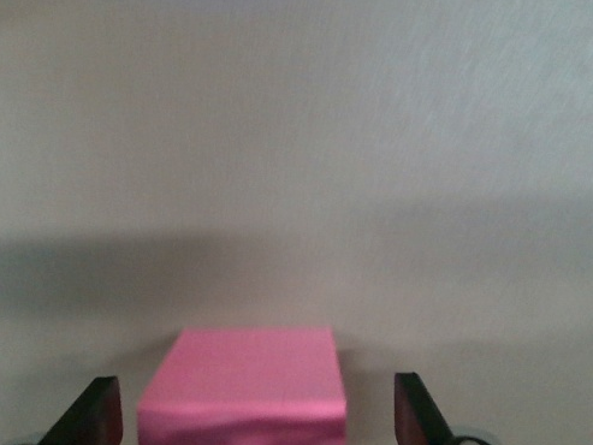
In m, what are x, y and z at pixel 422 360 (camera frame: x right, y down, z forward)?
(0.051, 0.056, 0.191)

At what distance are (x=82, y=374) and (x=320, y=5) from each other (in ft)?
0.58

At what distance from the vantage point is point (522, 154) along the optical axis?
181mm

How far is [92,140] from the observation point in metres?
0.18

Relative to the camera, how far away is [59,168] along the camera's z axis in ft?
0.60

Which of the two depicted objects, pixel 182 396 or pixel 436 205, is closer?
pixel 182 396

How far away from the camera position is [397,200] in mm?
184

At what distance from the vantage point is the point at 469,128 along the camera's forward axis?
0.592 feet

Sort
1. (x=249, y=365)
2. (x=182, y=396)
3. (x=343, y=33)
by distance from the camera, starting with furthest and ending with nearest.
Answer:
(x=343, y=33) > (x=249, y=365) > (x=182, y=396)

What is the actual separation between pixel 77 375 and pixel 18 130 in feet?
0.34

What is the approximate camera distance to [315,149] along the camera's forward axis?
0.18 meters

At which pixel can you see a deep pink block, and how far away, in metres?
(245,408), 0.130 metres

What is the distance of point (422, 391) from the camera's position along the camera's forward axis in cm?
13.7

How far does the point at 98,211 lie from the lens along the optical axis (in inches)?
7.22

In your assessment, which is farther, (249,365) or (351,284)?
(351,284)

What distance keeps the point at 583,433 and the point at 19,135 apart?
25.9 centimetres

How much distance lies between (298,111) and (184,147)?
0.154 ft

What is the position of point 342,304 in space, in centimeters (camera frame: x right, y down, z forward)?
(1.8, 3.3, 18.9)
